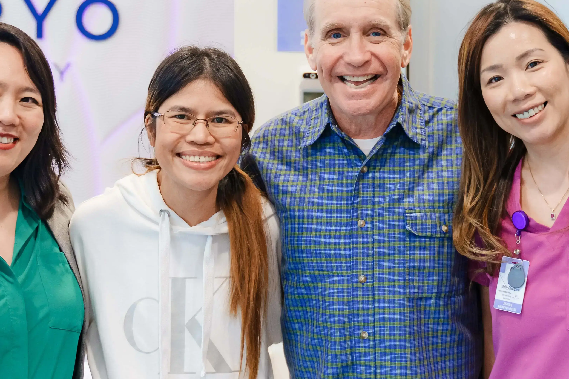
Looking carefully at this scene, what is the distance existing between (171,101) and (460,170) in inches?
26.0

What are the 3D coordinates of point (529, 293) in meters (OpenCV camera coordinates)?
(0.48, 0.21, 1.49)

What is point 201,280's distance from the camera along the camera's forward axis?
1496 mm

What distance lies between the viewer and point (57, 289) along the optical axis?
57.3 inches

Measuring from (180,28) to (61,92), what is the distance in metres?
0.54

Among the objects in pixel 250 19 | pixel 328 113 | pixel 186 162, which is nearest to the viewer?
pixel 186 162

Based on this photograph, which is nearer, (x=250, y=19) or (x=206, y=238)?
(x=206, y=238)

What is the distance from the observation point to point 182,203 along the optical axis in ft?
4.97

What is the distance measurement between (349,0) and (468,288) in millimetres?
701

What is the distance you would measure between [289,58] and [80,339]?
1.36 metres

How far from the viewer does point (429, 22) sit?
2.68 metres

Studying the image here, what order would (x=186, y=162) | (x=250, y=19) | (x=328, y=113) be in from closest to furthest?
(x=186, y=162), (x=328, y=113), (x=250, y=19)

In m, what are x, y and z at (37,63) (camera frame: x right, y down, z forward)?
(-0.50, -0.26, 1.47)

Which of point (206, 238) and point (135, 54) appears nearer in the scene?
point (206, 238)

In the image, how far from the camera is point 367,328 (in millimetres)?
1576

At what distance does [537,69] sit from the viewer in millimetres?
1495

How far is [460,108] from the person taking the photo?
1.65m

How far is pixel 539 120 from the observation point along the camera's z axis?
1.49 m

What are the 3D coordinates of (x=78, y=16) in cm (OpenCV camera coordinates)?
(-82, -69, 290)

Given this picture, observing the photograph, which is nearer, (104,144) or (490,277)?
(490,277)

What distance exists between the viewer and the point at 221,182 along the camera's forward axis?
161cm

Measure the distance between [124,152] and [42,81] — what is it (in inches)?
57.9

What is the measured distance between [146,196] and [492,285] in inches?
29.9
